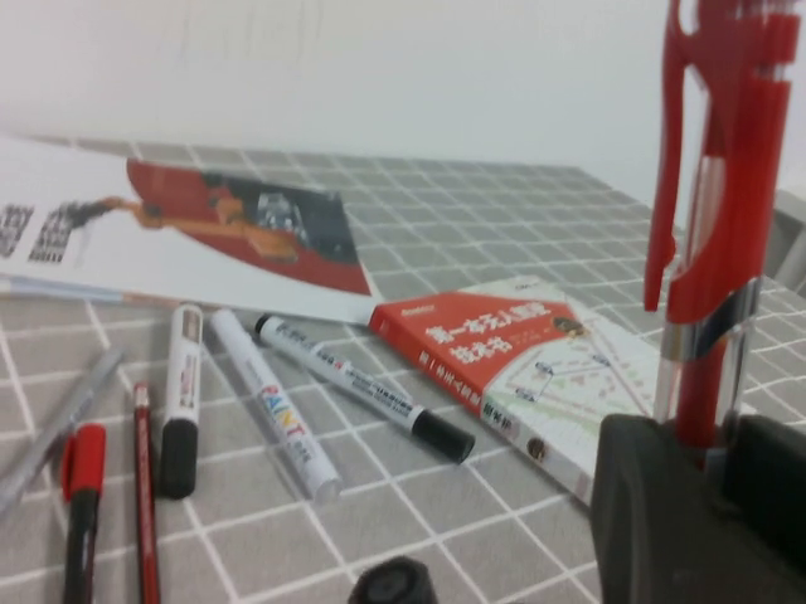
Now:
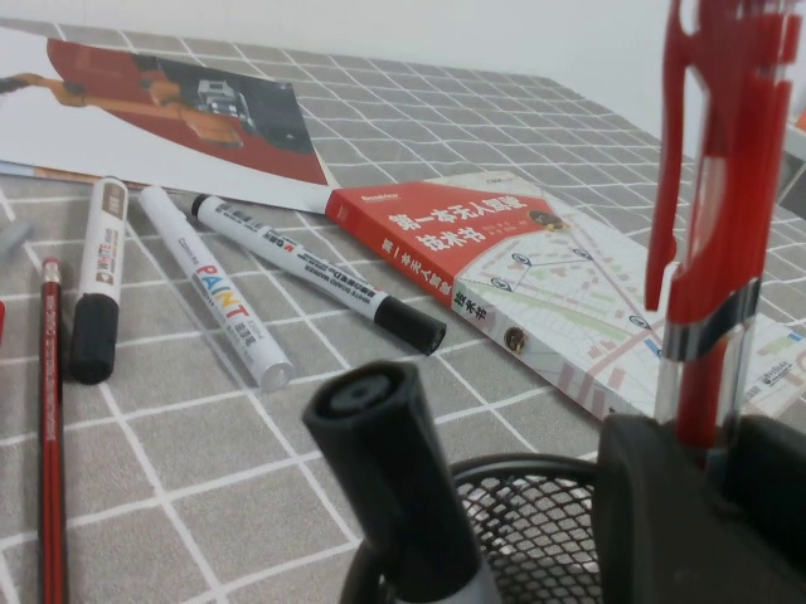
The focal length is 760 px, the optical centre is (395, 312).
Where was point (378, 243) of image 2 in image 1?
[416, 355]
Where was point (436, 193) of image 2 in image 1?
[468, 302]
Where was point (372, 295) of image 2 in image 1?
[410, 409]
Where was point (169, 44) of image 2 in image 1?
[231, 158]
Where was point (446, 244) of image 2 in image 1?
[476, 356]
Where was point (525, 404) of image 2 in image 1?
[545, 511]
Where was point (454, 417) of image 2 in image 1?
[480, 524]
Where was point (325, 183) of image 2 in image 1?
[369, 293]
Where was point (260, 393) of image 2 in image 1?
[314, 504]
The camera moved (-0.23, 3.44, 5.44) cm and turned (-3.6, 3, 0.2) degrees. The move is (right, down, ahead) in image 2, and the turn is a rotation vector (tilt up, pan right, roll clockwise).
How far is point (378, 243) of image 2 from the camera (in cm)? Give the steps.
Same point in image 1: (416, 355)
Lens distortion: small
With the camera's turn undone = (416, 355) rotated by (3.6, -3, -0.2) degrees = (376, 307)
Parallax in y = 307 − 243 = 64 px
Pixels from centre = 307 − 312 = -5 px
Depth = (focal length × move down − pixels from centre × move ahead) / parallax = (760 × 3.44 − (-5) × 5.44) / 64 = (2614.4 − (-27.2)) / 64 = 2641.6 / 64 = 41.3 cm
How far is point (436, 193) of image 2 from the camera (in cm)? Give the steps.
Same point in image 1: (468, 302)
Lens distortion: small
With the camera's turn undone = (468, 302) rotated by (3.6, -3, -0.2) degrees = (428, 254)
Parallax in y = 254 − 193 = 61 px
Pixels from centre = 254 − 312 = -58 px
Depth = (focal length × move down − pixels from centre × move ahead) / parallax = (760 × 3.44 − (-58) × 5.44) / 61 = (2614.4 − (-315.52)) / 61 = 2929.92 / 61 = 48.0 cm
